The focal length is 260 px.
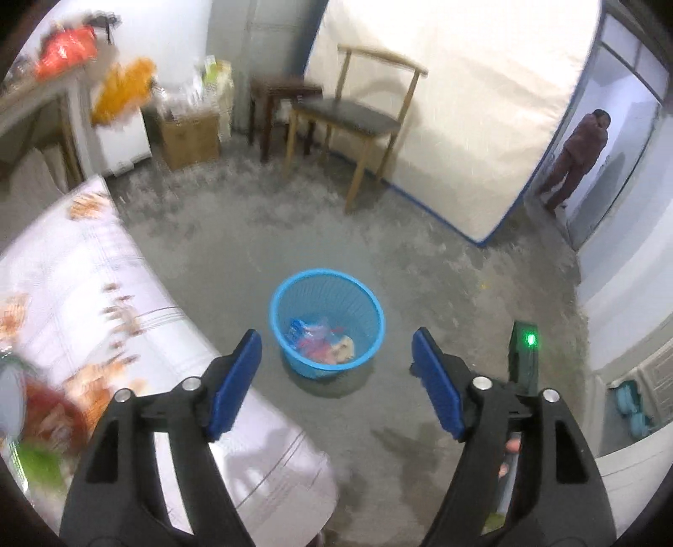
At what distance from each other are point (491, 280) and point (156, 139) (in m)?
1.99

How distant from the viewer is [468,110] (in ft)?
3.09

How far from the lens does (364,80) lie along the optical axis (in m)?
1.16

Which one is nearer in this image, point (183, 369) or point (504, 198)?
point (183, 369)

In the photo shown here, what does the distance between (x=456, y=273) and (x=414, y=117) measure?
802mm

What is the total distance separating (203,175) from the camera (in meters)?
1.13

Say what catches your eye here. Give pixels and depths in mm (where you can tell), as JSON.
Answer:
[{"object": "worktop", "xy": [106, 295]}, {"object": "trash", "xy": [322, 341], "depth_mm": 693}, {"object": "wooden chair", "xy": [348, 113], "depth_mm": 925}, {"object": "blue mesh basket", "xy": [277, 307]}, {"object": "grey concrete floor", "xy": [421, 269], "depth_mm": 1040}, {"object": "cream mattress", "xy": [453, 105], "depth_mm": 972}]

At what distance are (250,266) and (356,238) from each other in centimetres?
45.0

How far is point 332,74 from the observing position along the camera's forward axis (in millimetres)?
1233

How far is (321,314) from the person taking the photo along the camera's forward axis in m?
0.74

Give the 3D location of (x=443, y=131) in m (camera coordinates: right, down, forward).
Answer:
(0.520, -0.674, 1.067)

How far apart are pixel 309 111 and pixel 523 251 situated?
1.51 meters

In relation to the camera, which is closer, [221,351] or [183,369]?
[183,369]

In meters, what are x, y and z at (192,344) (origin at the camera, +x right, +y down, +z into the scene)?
(-0.144, 0.076, 0.221)

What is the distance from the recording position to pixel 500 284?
111.0 centimetres

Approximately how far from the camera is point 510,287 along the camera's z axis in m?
1.12

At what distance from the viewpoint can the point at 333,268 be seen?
3.065ft

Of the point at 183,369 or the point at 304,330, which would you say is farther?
the point at 304,330
